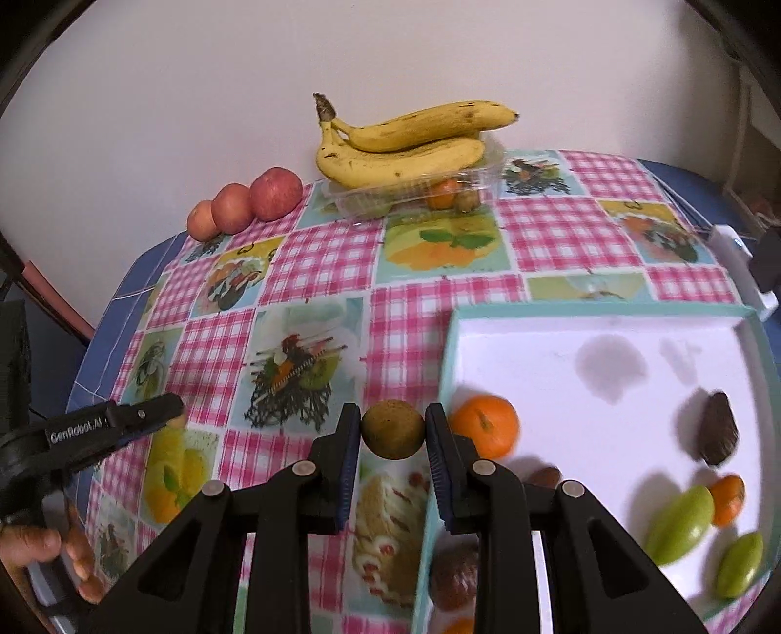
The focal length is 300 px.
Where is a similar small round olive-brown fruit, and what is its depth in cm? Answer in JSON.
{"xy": [393, 429], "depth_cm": 10.9}
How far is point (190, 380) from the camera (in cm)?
26.3
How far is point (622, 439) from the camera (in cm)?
13.6
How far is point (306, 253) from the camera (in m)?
0.31
